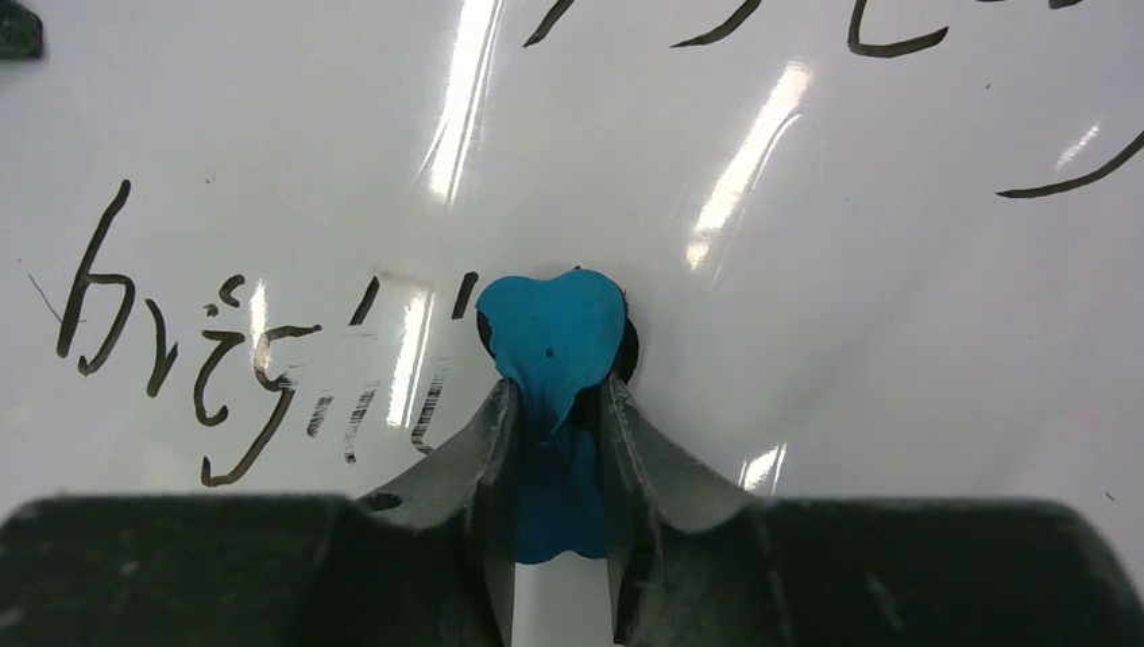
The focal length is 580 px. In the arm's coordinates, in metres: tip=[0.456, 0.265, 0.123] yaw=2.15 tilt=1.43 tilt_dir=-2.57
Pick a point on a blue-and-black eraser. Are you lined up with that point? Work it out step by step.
Blue-and-black eraser: at (555, 337)
Spot straight below the gripper: (562, 391)
Offset right in the image ≈ -0.003 m
Offset up in the image ≈ 0.006 m
Image right, in the arm's axes = (cos(yaw), sin(yaw)) = (cos(2.15), sin(2.15)) = (-0.547, 0.837)
Image up, in the arm's axes = (-sin(yaw), cos(yaw)) = (-0.837, -0.547)
Move = offset right × image right + offset up × image up = -0.003 × (-0.547, 0.837) + 0.006 × (-0.837, -0.547) = (-0.003, -0.006) m
Target = tip + move = (0.456, 0.265) + (-0.003, -0.006) = (0.453, 0.259) m
Length of the move = √((-0.003)² + (-0.006)²) = 0.007 m
Lined up (within 0.02 m)? 0.007 < 0.02, so yes
